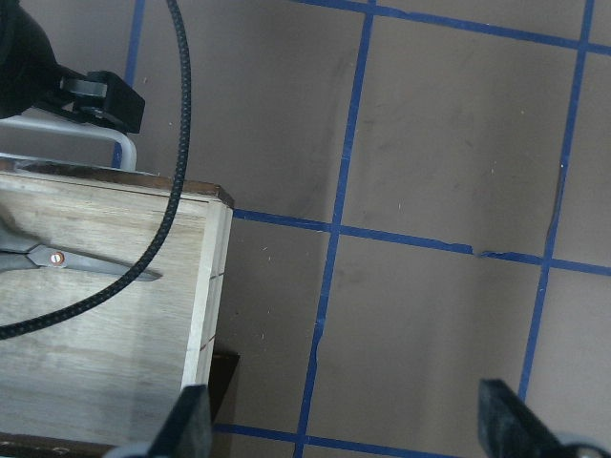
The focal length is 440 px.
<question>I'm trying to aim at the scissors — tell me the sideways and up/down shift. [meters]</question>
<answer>0.248 to the left, 0.019 up</answer>
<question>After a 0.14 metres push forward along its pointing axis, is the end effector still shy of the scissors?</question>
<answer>yes</answer>
